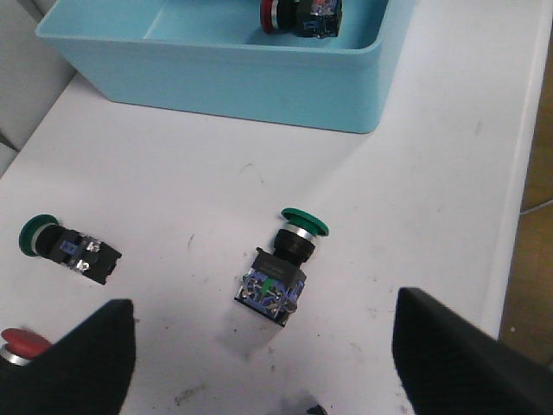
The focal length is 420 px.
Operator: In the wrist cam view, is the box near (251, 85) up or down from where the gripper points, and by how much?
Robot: Up by 3.2 cm
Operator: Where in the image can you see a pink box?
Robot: No pink box in view
